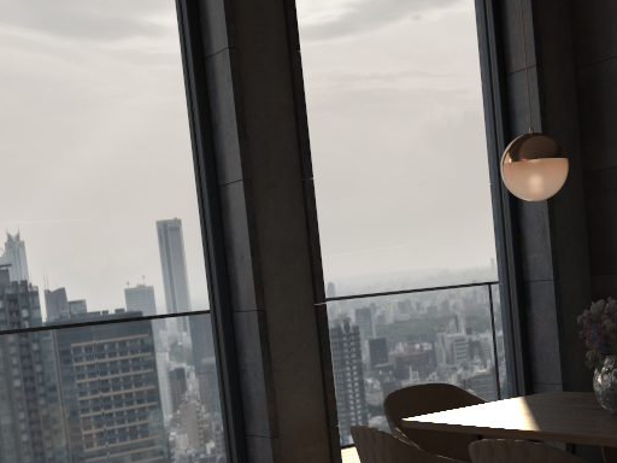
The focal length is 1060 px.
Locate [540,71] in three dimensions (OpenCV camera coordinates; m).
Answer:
(1.31, -0.89, 6.06)

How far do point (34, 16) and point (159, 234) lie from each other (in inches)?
42.0

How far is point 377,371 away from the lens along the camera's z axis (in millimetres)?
5666

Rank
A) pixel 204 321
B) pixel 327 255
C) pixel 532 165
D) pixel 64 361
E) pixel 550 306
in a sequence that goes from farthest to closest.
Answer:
pixel 550 306, pixel 327 255, pixel 204 321, pixel 64 361, pixel 532 165

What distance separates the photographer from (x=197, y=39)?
527 centimetres

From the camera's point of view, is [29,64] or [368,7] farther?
[368,7]

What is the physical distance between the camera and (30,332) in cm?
476

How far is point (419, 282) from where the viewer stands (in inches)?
231

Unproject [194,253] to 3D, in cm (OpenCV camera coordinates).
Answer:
(-54, 11, 519)

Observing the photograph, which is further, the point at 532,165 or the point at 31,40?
the point at 31,40

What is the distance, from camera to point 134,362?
4.98 metres

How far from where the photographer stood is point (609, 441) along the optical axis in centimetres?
298

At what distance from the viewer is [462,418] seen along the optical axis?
3.70m

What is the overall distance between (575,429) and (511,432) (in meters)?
0.24

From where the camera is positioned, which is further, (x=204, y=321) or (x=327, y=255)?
(x=327, y=255)

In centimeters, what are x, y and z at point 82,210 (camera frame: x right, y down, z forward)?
(-100, -8, 493)

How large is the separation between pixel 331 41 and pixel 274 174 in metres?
0.95

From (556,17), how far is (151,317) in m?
2.93

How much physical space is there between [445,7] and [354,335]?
1.93 metres

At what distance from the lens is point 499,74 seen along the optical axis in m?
6.24

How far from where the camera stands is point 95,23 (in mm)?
5064

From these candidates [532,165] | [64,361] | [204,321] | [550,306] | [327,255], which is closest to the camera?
[532,165]

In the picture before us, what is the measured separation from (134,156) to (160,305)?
69 cm
